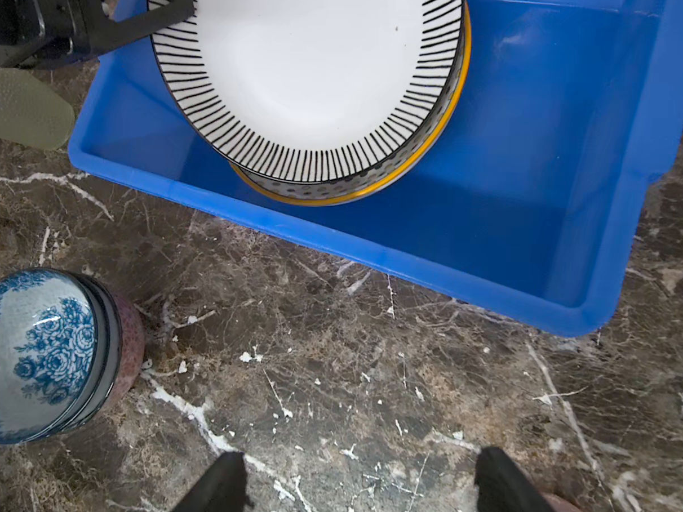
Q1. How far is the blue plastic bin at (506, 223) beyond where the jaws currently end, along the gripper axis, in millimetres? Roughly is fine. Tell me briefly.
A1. 190 millimetres more.

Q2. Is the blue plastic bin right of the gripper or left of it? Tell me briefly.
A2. Looks like right.

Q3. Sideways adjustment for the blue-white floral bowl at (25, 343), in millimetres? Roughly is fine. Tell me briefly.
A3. About 278 millimetres left, I think.

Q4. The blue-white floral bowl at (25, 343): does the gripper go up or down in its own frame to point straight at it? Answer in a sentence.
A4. Go down.

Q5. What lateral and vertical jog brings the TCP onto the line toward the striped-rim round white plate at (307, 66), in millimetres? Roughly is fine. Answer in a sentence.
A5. Slide 35 millimetres left and 78 millimetres up.

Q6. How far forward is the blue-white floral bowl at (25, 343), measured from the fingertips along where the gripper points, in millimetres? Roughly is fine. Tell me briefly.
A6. The blue-white floral bowl at (25, 343): 192 millimetres.

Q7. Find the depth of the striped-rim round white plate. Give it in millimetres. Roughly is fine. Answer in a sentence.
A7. It's about 267 millimetres away.

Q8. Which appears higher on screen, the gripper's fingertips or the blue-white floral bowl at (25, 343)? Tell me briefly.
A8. The blue-white floral bowl at (25, 343) is higher in the picture.

